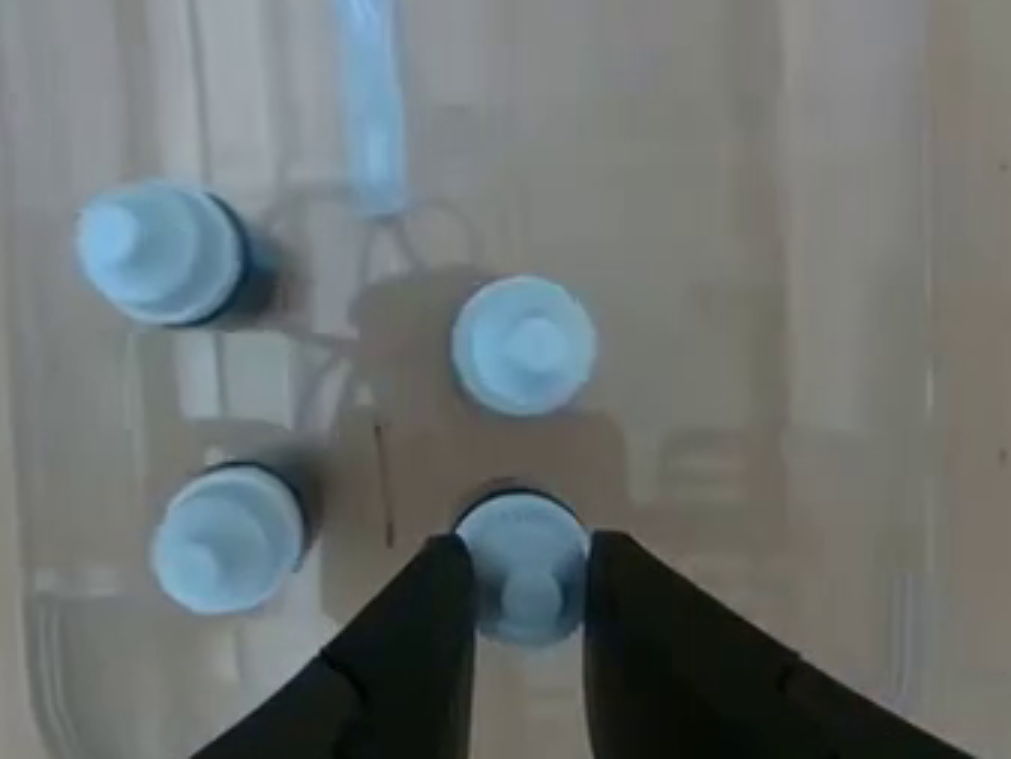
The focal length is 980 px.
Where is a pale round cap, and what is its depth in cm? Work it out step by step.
Location: (163, 247)
Edges: (85, 274), (239, 235)
Span in the image = √((239 - 85)² + (274 - 235)²) = 159 px
Real span ≈ 1.9 cm
Distance from the camera = focal length × real span / span in the image = 980 × 1.9 / 159 = 11.7 cm
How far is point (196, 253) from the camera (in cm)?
11.6
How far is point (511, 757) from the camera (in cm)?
16.2
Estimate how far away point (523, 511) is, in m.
0.109
